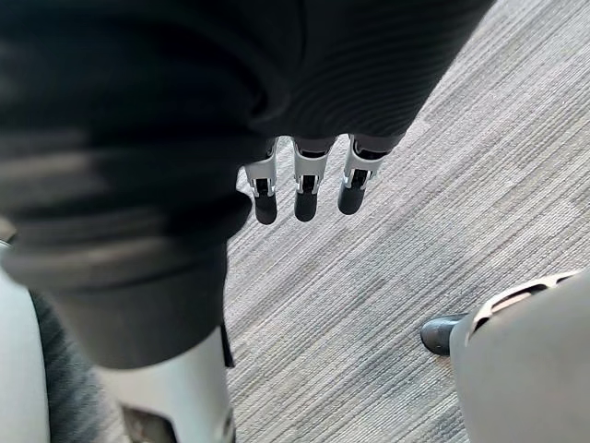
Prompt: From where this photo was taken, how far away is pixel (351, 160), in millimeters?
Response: 147 mm

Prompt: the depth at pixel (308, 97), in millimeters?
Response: 64 mm

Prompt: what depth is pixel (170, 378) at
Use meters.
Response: 0.060 m

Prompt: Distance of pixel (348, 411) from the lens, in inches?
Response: 19.9 in

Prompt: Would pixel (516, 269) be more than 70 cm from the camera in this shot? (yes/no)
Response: no

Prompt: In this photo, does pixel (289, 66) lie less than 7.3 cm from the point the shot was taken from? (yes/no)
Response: yes

